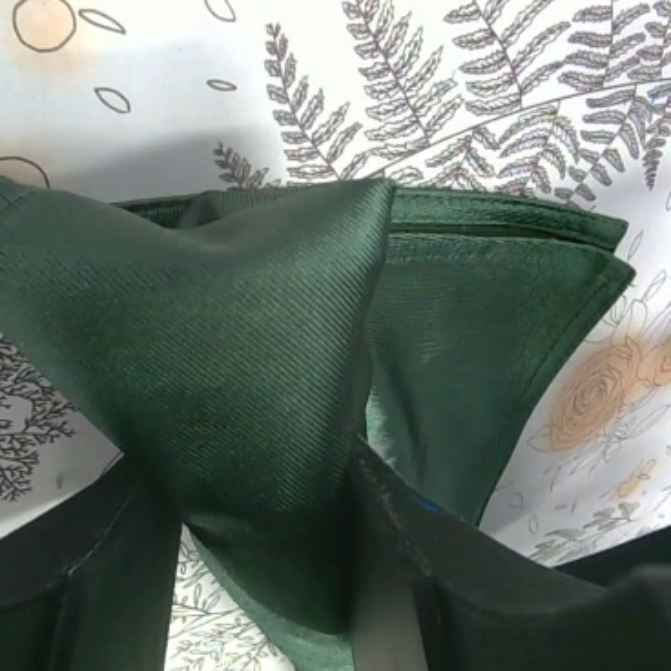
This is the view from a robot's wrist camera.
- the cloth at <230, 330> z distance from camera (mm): 105
